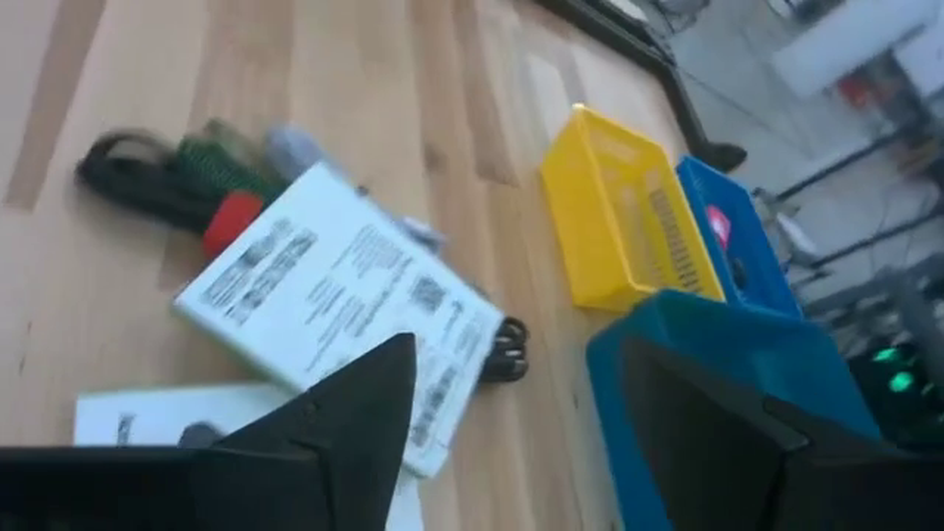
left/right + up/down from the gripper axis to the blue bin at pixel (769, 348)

25.8cm right and 16.6cm down

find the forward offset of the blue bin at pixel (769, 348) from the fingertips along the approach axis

28.7cm

